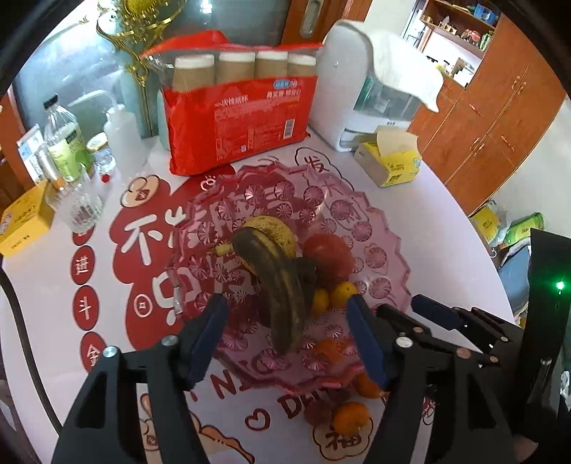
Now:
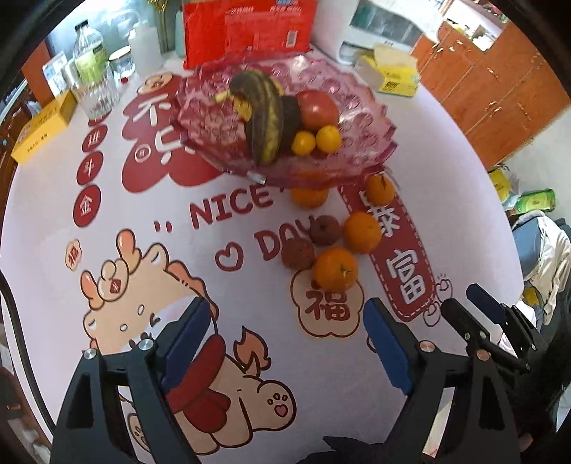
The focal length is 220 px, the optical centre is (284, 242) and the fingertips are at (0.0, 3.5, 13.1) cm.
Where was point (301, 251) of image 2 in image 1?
[321, 411]
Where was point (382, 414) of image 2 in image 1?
out of view
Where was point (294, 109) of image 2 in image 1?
[310, 273]
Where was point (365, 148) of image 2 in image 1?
[380, 300]
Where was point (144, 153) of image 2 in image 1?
[145, 306]
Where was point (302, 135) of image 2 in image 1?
[318, 296]
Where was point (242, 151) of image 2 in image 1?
[256, 319]
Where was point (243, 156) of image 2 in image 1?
[258, 325]
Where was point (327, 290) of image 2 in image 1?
[343, 433]
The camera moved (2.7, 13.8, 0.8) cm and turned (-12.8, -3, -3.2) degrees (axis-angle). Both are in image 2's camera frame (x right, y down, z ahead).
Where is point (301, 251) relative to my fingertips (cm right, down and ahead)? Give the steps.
Match in image 1: (321, 411)
Lens distortion: too large to triangulate
Depth by eye ≈ 21.3 cm
Right of the camera = (x − centre x) × depth ÷ focal length = (301 − 284) × 21.3 ÷ 220 = 1.6 cm
Down from the camera = (y − centre y) × depth ÷ focal length = (251 − 242) × 21.3 ÷ 220 = 0.9 cm
Offset = (right, down, depth) − fingertips = (1.6, 0.9, 21.3) − (0.0, 3.5, 13.1) = (1.6, -2.6, 8.2) cm
Between the fingers? no
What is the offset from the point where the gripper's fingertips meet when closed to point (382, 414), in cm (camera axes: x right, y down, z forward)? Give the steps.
Match in image 1: out of view, so can't triangulate
Depth by eye ≈ 19.2 cm
Right of the camera ≈ 12.3 cm
Down from the camera ≈ 21.6 cm
Offset = (right, down, depth) − fingertips = (12.3, 21.6, 19.2) − (0.0, 3.5, 13.1) = (12.3, 18.1, 6.1) cm
Between the fingers? no
